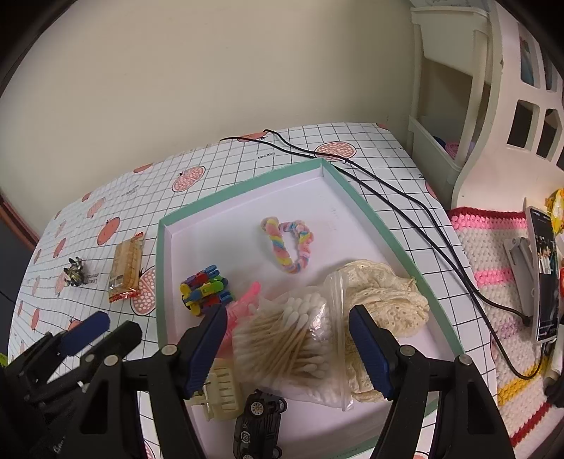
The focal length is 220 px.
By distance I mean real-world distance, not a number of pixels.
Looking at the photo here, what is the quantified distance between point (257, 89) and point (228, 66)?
81 millimetres

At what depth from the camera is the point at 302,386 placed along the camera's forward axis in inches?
4.22

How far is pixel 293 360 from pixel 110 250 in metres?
0.354

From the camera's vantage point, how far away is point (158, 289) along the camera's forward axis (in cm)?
19.0

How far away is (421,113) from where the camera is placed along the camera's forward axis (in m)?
0.350

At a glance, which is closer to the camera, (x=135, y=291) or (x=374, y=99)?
(x=135, y=291)

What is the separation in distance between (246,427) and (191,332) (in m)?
0.089

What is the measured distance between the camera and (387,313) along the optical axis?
122mm

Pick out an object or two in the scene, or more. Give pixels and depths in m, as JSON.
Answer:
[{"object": "cotton swab bag", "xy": [293, 344], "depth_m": 0.115}]

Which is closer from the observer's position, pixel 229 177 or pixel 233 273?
pixel 233 273

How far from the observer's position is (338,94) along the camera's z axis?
1.178ft

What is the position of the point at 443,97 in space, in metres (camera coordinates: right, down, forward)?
(0.362, -0.347, 0.305)

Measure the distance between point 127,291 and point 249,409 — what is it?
0.660ft

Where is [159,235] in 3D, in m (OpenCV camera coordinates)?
(-0.154, -0.017, 0.234)

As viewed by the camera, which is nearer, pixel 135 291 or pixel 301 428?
pixel 301 428

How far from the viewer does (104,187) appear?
44.3 centimetres

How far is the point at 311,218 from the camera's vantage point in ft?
0.794

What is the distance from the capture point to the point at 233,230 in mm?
250
